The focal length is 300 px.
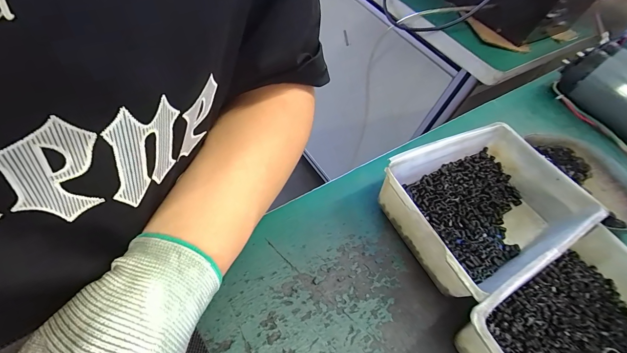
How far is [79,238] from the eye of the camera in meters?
0.17

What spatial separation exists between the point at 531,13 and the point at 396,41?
0.26 metres

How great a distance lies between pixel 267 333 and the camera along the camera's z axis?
220mm

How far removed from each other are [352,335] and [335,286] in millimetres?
39

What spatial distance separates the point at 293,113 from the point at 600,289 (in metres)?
0.32

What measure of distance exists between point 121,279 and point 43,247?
43mm

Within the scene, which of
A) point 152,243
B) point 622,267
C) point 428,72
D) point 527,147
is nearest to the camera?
point 152,243

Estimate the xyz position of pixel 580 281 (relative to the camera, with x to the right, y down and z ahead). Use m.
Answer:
(0.242, 0.096, 0.278)

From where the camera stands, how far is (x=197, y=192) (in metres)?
0.20

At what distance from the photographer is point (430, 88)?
0.65 meters

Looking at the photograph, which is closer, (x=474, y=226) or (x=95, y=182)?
(x=95, y=182)

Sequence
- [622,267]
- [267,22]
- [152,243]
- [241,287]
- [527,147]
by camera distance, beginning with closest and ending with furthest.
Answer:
[152,243] < [267,22] < [241,287] < [622,267] < [527,147]

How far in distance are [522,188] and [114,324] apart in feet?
1.30

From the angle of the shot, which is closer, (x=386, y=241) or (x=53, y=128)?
(x=53, y=128)

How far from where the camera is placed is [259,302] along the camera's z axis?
0.23 metres

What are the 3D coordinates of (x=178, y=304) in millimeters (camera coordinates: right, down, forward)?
(-71, 68, 159)

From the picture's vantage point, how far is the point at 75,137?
136 millimetres

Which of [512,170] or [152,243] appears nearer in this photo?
[152,243]

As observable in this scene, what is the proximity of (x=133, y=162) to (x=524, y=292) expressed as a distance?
30.6 centimetres

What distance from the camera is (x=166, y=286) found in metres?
0.16

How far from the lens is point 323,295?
24.7cm

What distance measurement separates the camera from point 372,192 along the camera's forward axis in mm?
322

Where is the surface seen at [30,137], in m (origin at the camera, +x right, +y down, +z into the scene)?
(-0.117, -0.016, 0.124)
